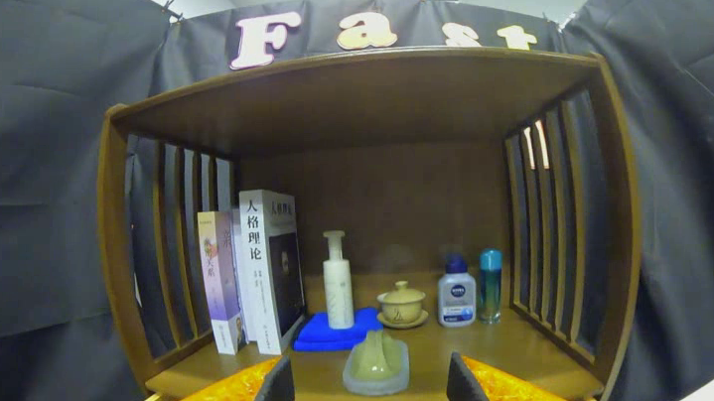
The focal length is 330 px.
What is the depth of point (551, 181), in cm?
39.9
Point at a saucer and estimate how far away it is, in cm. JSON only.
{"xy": [422, 318], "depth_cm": 52.3}
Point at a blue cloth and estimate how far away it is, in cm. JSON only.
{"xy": [321, 337], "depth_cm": 44.5}
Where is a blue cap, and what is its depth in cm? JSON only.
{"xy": [489, 261], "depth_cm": 49.7}
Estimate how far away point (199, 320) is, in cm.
44.0
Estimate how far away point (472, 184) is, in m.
0.587
